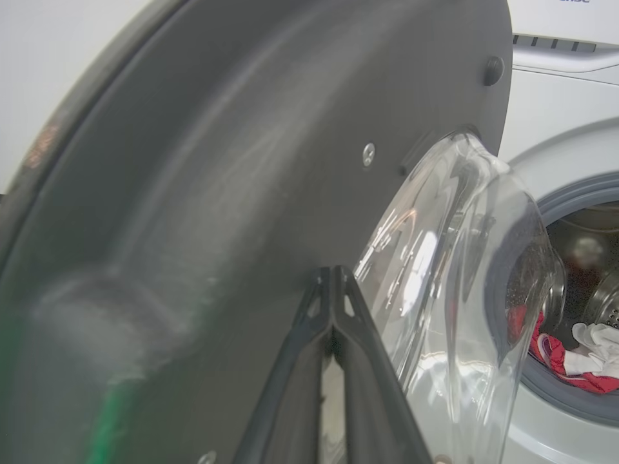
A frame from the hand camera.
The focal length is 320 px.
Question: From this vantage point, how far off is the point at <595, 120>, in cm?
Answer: 31.2 cm or so.

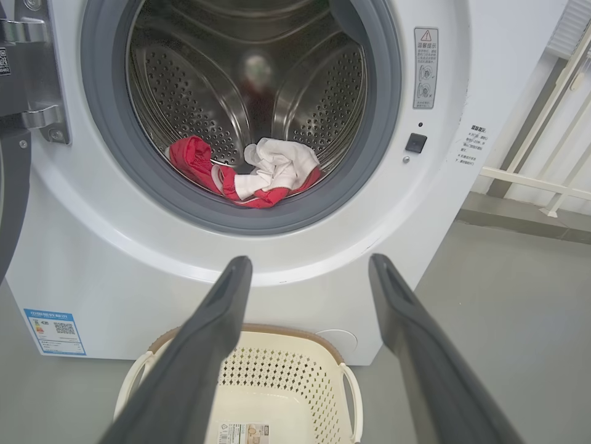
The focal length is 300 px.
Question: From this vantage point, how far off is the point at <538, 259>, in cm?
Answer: 107.6 cm or so.

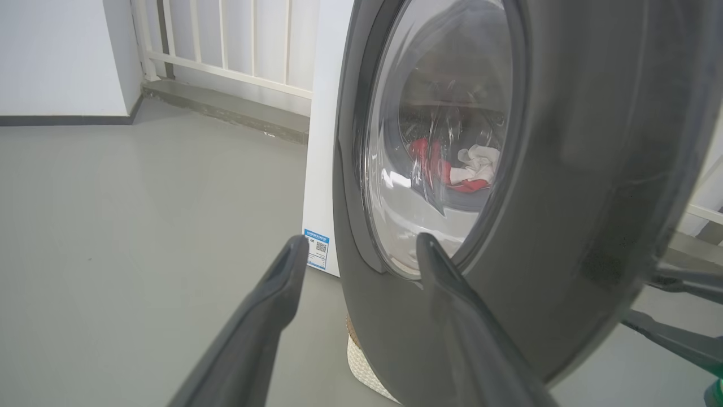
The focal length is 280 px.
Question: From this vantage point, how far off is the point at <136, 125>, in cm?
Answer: 134.2 cm or so.

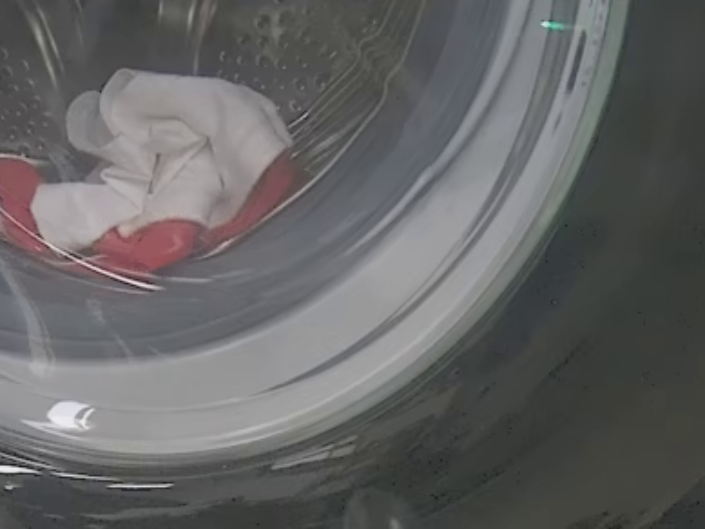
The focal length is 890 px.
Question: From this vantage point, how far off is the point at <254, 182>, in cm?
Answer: 43.5 cm or so.

